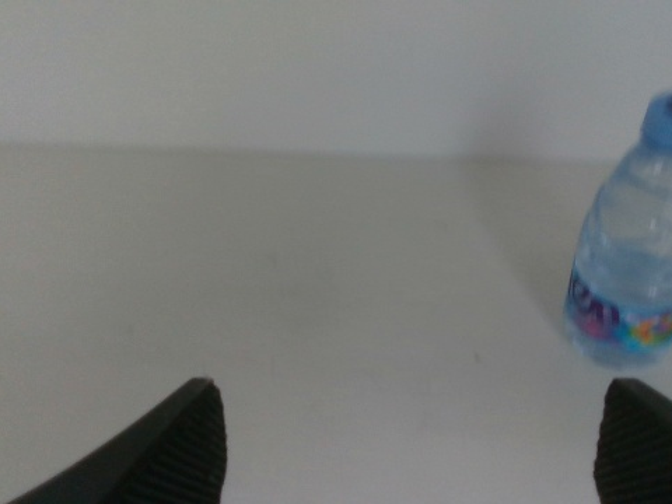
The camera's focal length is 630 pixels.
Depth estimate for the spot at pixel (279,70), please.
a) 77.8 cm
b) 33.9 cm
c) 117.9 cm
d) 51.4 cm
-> d
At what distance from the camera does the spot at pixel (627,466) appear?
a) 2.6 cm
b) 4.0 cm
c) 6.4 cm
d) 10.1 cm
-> d
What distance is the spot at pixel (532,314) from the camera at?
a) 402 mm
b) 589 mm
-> a
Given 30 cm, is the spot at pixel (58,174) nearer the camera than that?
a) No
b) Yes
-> a
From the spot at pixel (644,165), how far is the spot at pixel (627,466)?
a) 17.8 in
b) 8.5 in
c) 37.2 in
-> b
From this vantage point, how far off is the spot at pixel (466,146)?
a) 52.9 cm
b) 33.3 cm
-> a
